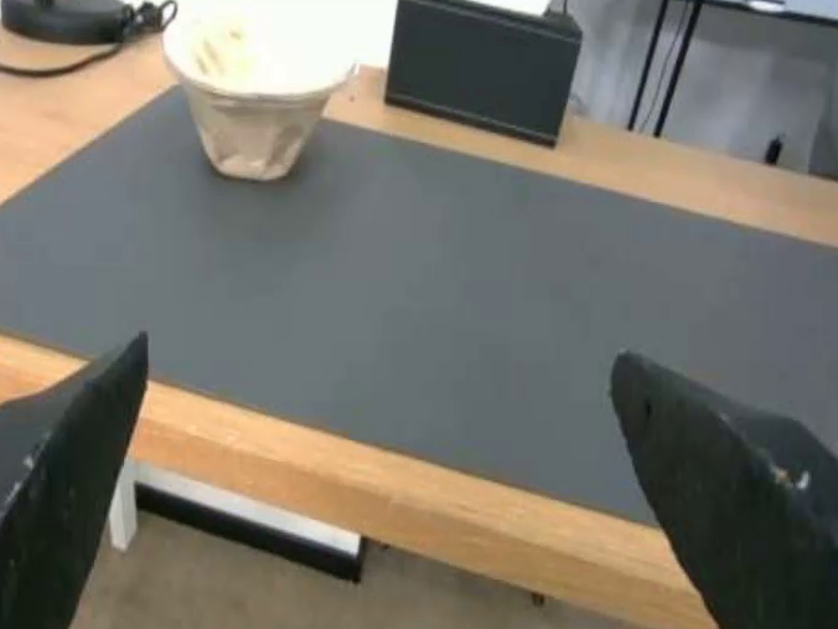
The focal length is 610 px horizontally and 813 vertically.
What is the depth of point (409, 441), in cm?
28.2
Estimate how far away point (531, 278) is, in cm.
41.8
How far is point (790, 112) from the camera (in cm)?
260.6
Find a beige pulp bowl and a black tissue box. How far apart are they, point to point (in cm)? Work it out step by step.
Beige pulp bowl: at (255, 133), depth ~ 41.4 cm
Black tissue box: at (470, 62), depth ~ 64.5 cm
Difference across the image ~ 23.7 cm
Depth difference = 64.5 - 41.4 = 23.1 cm
Straight-line distance = sqrt(difference across the image**2 + depth difference**2) = sqrt(23.7**2 + 23.1**2) = 33.1 cm
